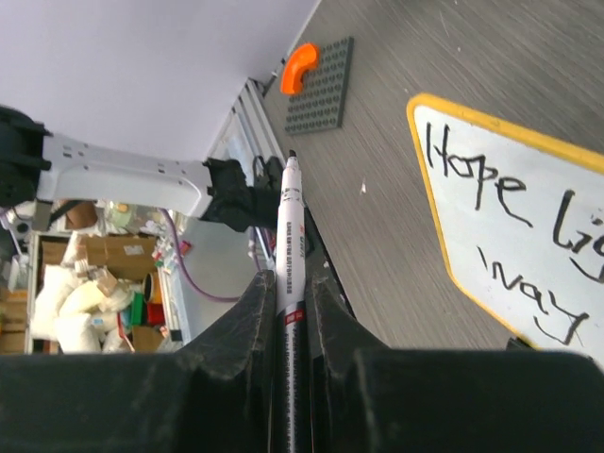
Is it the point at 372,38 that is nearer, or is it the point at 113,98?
the point at 372,38

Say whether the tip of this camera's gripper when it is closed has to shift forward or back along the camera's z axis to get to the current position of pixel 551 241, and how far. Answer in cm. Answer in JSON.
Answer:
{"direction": "forward", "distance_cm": 6.7}

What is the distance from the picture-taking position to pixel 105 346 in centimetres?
306.3

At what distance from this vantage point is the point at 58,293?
126.56 inches

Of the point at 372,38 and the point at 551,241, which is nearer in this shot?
the point at 551,241

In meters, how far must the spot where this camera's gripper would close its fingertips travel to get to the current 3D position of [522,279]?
0.193

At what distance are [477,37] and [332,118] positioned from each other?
0.708ft

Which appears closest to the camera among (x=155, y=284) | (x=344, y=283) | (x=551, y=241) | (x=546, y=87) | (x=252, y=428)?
(x=252, y=428)

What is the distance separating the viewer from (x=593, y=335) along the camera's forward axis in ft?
0.781

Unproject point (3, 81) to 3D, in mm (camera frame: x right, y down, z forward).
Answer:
(-486, -236, 658)

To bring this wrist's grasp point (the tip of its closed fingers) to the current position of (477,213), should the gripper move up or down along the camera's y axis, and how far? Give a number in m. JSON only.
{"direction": "up", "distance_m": 0.028}

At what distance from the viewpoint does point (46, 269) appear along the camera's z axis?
3393mm

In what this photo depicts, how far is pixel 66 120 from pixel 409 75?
62.1 centimetres

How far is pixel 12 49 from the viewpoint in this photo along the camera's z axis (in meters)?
0.627

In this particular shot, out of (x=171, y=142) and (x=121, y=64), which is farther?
(x=171, y=142)

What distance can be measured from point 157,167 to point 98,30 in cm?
31.5

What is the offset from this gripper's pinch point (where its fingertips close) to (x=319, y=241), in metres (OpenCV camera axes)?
(0.028, 0.001, 0.437)

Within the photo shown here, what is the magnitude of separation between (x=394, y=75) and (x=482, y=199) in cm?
30.7

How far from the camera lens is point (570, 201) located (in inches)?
7.33

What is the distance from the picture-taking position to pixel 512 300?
29.9cm

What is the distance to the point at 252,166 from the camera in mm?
758

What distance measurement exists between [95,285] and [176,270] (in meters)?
2.464

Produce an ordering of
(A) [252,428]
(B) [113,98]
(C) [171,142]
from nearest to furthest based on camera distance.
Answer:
(A) [252,428] < (B) [113,98] < (C) [171,142]

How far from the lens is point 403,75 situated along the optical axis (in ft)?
1.616

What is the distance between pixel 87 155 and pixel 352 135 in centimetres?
32.7

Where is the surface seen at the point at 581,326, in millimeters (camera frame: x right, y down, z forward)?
(168, 60, 243)

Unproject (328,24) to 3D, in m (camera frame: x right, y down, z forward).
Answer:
(0.041, -0.309, 0.624)
